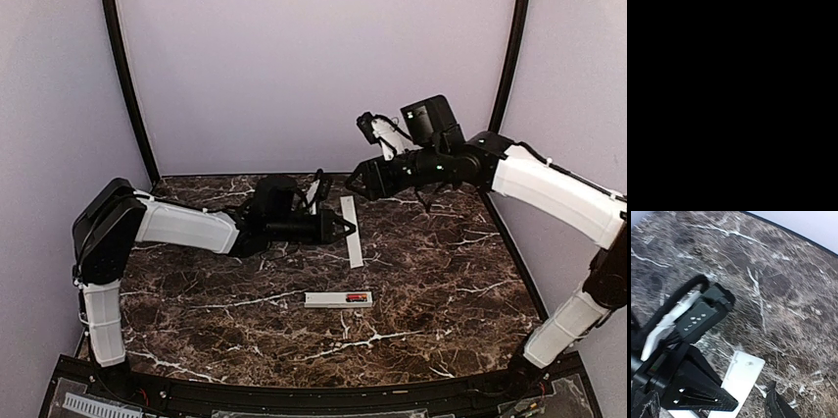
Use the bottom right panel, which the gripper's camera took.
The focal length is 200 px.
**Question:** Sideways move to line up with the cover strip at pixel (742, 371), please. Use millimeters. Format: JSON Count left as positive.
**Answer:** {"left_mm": -31}

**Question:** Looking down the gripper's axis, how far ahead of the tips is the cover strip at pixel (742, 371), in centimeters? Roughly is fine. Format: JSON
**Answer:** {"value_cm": 7}

